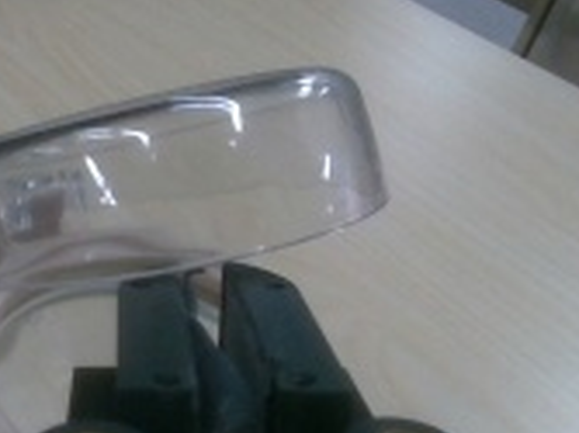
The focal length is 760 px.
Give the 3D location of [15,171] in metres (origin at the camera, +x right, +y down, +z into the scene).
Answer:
(-0.035, -0.006, 0.092)

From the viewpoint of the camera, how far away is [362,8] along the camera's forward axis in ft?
2.027

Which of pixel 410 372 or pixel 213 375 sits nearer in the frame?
pixel 213 375

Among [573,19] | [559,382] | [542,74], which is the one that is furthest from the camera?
[573,19]

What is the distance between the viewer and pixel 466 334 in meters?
0.326

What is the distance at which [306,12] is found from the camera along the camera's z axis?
0.584 meters

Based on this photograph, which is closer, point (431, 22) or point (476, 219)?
point (476, 219)

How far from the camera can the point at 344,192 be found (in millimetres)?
98

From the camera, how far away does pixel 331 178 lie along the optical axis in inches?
3.81

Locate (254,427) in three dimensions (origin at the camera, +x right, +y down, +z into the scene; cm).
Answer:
(-0.4, 2.3, 8.3)

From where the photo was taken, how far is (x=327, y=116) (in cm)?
9.8

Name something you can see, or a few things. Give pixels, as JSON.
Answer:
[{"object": "clear hinged lid", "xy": [161, 188]}]

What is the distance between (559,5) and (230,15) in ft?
4.433

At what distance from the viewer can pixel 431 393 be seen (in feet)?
0.959

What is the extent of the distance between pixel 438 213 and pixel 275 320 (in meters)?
0.315

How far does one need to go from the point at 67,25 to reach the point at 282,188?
41.3 cm

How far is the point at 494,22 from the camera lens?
1.804 meters

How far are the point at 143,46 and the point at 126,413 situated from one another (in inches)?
16.45
